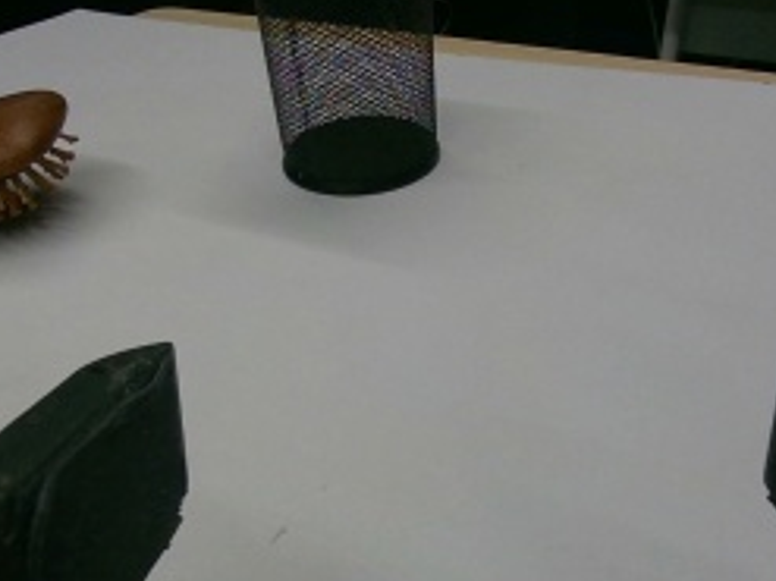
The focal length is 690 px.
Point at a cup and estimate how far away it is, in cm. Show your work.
Pixel: (350, 73)
Edges: (267, 76), (433, 73)
Span in the image = √((433 - 267)² + (76 - 73)²) = 166 px
Physical span ≈ 7.7 cm
Depth = focal length · physical span / span in the image = 690 · 7.7 / 166 = 32.0 cm
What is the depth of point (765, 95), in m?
0.40
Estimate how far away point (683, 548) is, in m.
0.18
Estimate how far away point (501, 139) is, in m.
0.37
